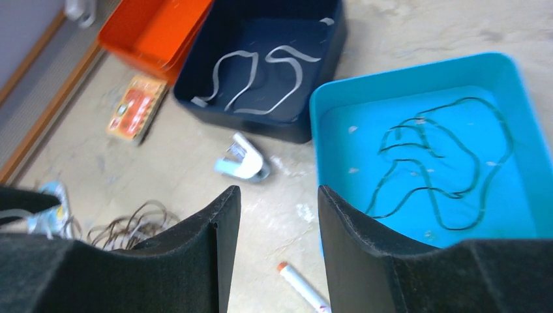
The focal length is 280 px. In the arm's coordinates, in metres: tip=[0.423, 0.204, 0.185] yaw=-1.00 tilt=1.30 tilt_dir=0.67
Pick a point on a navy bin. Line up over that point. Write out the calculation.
Navy bin: at (248, 25)
Going straight down, the gripper lands at: (331, 233)
Gap right in the image ≈ -0.103 m
Gap up in the image ≈ 0.313 m
Image right, in the arm's axes = (cos(yaw), sin(yaw)) = (cos(-1.00), sin(-1.00)) = (0.540, -0.841)
Image up, in the arm's axes = (-sin(yaw), cos(yaw)) = (0.841, 0.540)
Move = gap right · image right + gap up · image up = -0.103 · (0.540, -0.841) + 0.313 · (0.841, 0.540) = (0.208, 0.256) m
New position = tip + move = (0.423, 0.204) + (0.208, 0.256) = (0.631, 0.460) m
Distance to move = √(0.208² + 0.256²) = 0.330 m
Already lined up (within 0.02 m)? 0.330 ≥ 0.02, so no
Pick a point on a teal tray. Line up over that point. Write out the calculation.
Teal tray: at (363, 104)
Going straight down, the gripper lands at: (331, 233)
Gap right in the image ≈ 0.049 m
Gap up in the image ≈ 0.145 m
Image right, in the arm's axes = (cos(yaw), sin(yaw)) = (cos(-1.00), sin(-1.00)) = (0.540, -0.841)
Image up, in the arm's axes = (-sin(yaw), cos(yaw)) = (0.841, 0.540)
Move = gap right · image right + gap up · image up = 0.049 · (0.540, -0.841) + 0.145 · (0.841, 0.540) = (0.148, 0.037) m
New position = tip + move = (0.423, 0.204) + (0.148, 0.037) = (0.571, 0.241) m
Distance to move = √(0.148² + 0.037²) = 0.153 m
Already lined up (within 0.02 m)? 0.153 ≥ 0.02, so no
